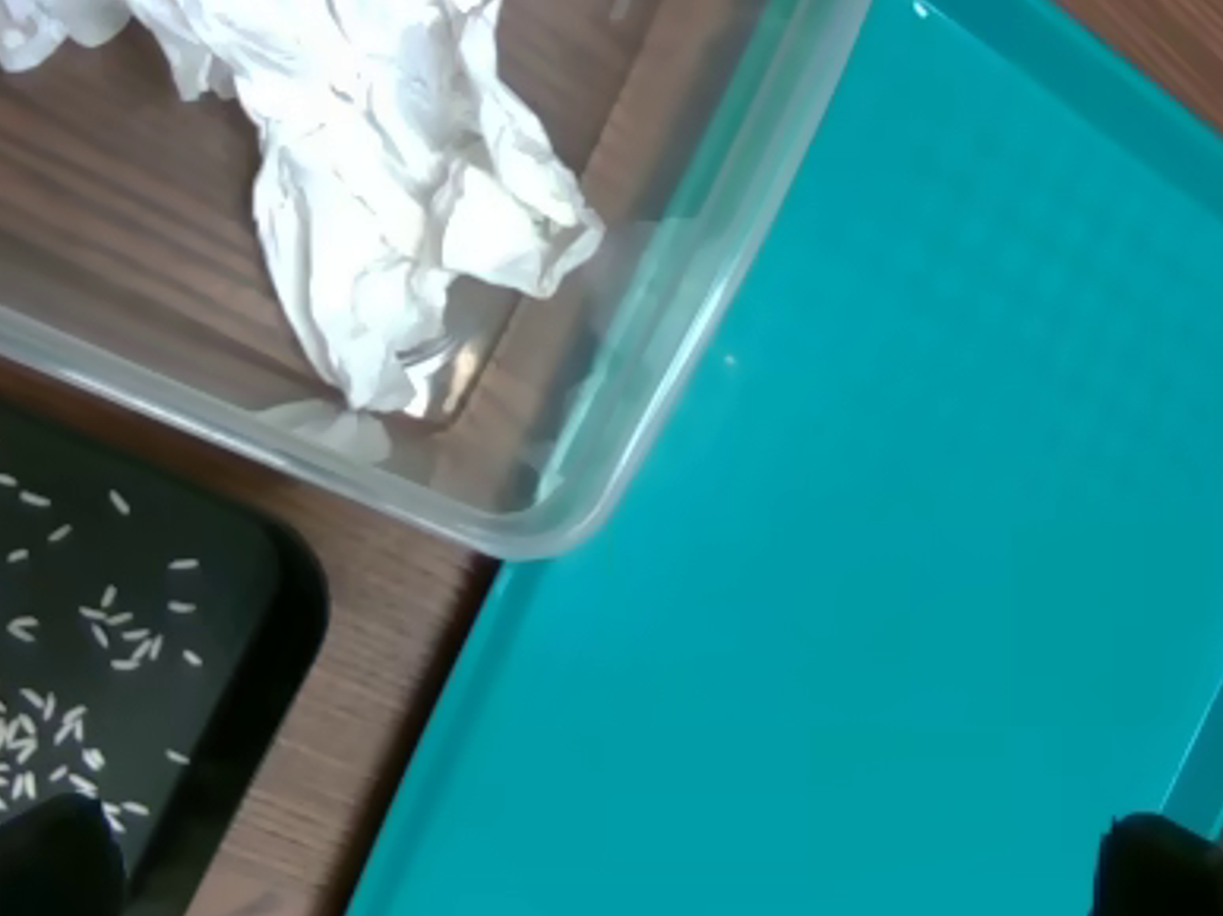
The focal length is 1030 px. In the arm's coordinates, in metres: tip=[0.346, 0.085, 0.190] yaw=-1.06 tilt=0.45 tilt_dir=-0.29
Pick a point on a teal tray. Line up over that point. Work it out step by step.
Teal tray: pixel (918, 633)
Going straight down, the gripper lands at: (368, 507)
Gap right in the picture ≈ 0.179 m
Gap up in the picture ≈ -0.050 m
Picture right, in the arm's axes = (cos(yaw), sin(yaw)) = (cos(-1.06), sin(-1.06)) = (0.489, -0.872)
Picture up, in the arm's axes = (-sin(yaw), cos(yaw)) = (0.872, 0.489)
Move = gap right · picture right + gap up · picture up = 0.179 · (0.489, -0.872) + (-0.050) · (0.872, 0.489) = (0.044, -0.181) m
New position = tip + move = (0.346, 0.085) + (0.044, -0.181) = (0.390, -0.096) m
Distance to move = √(0.044² + (-0.181)²) = 0.186 m
Lined up before the move (within 0.02 m)? 0.186 ≥ 0.02, so no
